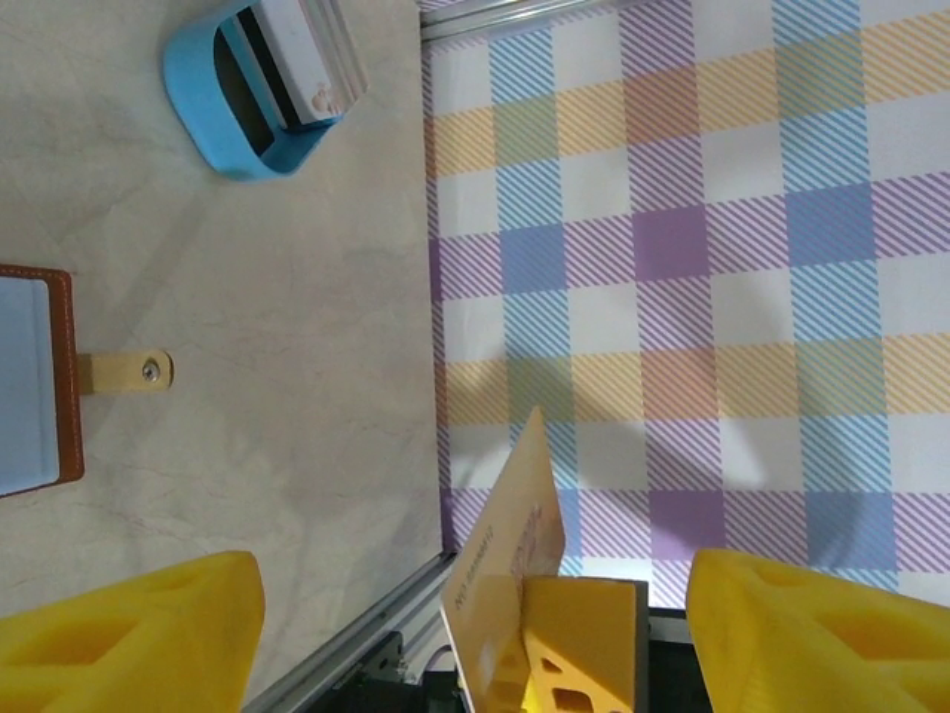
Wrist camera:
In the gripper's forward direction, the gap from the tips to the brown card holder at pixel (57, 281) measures 20.3 cm.
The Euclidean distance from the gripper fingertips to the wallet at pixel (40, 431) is 26.4 cm.
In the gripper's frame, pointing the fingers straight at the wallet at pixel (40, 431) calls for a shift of 19.8 cm left and 7.5 cm down.
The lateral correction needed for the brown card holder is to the left.
